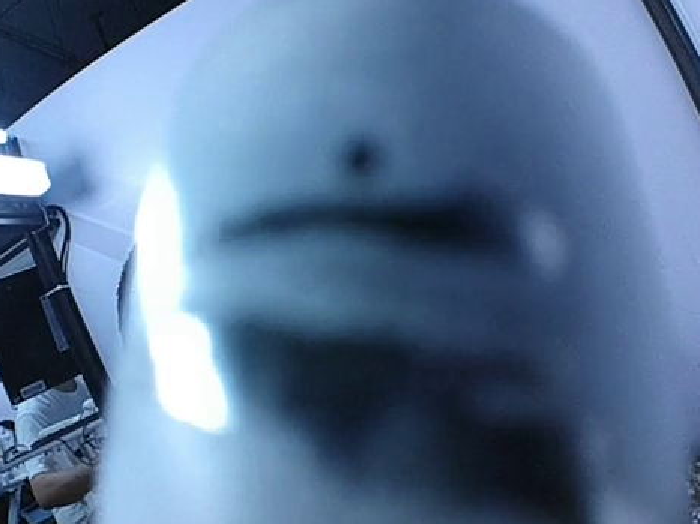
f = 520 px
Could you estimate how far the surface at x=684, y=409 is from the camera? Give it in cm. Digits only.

64.3

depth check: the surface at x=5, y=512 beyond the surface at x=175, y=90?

Yes.

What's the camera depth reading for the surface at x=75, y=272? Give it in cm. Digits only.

72.2

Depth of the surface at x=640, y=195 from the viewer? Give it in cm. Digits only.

64.0

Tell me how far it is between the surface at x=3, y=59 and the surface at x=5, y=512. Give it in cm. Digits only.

283.9

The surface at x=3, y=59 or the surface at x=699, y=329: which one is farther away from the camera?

surface at x=3, y=59

